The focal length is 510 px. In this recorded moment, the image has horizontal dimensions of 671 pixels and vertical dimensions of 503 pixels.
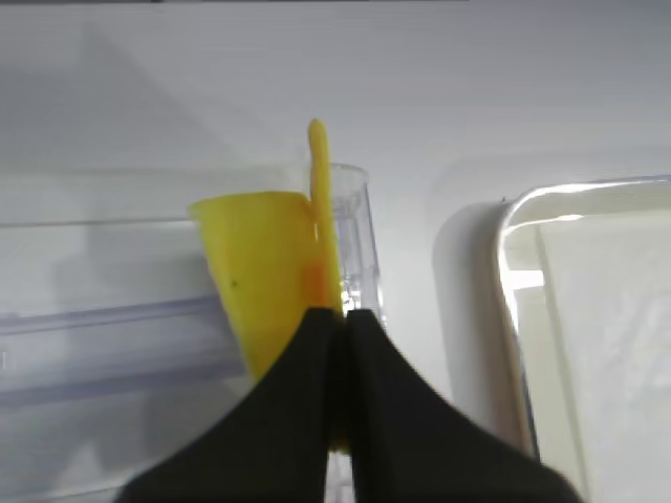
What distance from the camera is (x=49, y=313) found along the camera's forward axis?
0.698ft

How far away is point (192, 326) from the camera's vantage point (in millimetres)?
219

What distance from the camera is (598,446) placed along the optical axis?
23.0cm

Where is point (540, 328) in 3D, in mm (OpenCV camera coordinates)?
(94, 47, 238)

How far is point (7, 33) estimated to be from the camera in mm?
233

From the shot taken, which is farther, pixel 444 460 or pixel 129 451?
pixel 129 451

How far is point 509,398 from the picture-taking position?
9.09 inches

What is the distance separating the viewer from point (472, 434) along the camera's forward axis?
0.068 metres

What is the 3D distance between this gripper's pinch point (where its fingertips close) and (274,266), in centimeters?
3.5

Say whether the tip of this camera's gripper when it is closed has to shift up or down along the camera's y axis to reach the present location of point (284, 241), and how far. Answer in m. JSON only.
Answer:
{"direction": "up", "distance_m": 0.024}

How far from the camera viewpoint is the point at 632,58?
0.274m

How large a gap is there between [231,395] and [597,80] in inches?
9.35

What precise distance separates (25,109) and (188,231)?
8.9 cm

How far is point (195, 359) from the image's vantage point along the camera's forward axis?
21.7 centimetres

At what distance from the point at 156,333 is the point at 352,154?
0.387 ft

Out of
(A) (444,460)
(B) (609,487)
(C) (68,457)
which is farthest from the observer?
(B) (609,487)

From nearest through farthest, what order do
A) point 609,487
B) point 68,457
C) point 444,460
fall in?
point 444,460, point 68,457, point 609,487

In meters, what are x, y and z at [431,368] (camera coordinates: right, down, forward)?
(0.042, 0.063, 0.229)

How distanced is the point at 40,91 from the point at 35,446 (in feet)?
0.490

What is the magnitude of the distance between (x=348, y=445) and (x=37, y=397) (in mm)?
155

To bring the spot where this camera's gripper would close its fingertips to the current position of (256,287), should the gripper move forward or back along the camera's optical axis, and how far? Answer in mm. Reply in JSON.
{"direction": "forward", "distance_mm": 23}

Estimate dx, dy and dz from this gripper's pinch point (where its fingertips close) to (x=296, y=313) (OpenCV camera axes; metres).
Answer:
(-0.012, -0.004, 0.021)

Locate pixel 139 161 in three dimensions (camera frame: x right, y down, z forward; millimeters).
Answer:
(-87, -29, 229)

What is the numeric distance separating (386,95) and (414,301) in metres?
0.100

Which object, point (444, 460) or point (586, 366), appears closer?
point (444, 460)

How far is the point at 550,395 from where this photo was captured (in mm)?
232

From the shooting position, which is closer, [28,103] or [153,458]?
[153,458]
